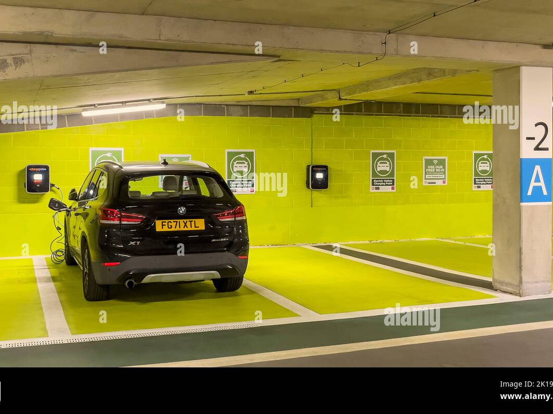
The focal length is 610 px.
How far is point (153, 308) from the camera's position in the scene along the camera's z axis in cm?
613

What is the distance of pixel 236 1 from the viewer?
15.6ft

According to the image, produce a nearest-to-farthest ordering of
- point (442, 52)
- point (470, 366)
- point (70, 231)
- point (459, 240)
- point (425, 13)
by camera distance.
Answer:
point (470, 366) → point (425, 13) → point (442, 52) → point (70, 231) → point (459, 240)

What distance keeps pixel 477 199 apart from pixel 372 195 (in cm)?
259

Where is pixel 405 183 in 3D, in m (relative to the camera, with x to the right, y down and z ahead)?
(2.60, -0.48, 12.35)

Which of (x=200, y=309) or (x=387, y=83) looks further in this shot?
(x=387, y=83)

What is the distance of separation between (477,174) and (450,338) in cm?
872

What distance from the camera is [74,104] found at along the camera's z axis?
26.8 feet

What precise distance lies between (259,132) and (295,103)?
0.88 meters

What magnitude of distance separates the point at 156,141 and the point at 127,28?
566cm

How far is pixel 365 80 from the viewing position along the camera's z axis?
9.36 m

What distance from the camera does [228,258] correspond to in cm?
609

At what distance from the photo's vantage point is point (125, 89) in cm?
693

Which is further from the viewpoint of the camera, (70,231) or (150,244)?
(70,231)

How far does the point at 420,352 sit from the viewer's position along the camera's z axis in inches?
182

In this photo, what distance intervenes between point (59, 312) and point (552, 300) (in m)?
5.16

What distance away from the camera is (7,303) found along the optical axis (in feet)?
20.7

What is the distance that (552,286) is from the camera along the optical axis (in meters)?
7.42

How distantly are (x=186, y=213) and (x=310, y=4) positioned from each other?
229cm

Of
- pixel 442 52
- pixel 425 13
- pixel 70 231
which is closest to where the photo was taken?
pixel 425 13

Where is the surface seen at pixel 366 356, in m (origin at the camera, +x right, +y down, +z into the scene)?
(0.67, 1.12, 4.54)

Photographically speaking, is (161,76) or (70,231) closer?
(161,76)

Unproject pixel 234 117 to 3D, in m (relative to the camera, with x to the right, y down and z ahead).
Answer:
(-0.78, -1.63, 11.04)
